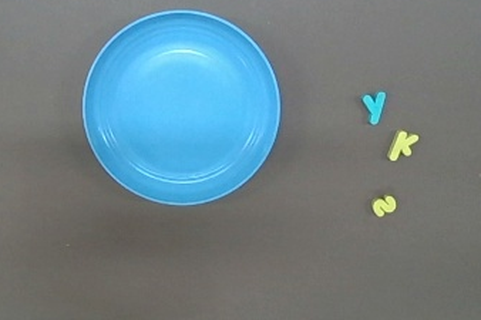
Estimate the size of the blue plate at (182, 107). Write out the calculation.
Actual size: about 19.8 cm
Edges: (93, 63), (269, 151)
Size in pixels = sqrt((269 - 93)^2 + (151 - 63)^2) = 197 px
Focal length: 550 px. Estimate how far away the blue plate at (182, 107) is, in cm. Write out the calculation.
Depth = focal length * actual size / size in pixels = 550 * 19.8 / 197 = 55.3 cm
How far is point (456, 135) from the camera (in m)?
0.583
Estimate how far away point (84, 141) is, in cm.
58.6
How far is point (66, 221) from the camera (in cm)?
60.5
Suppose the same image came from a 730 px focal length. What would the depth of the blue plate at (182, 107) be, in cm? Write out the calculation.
Depth = focal length * actual size / size in pixels = 730 * 19.8 / 197 = 73.4 cm
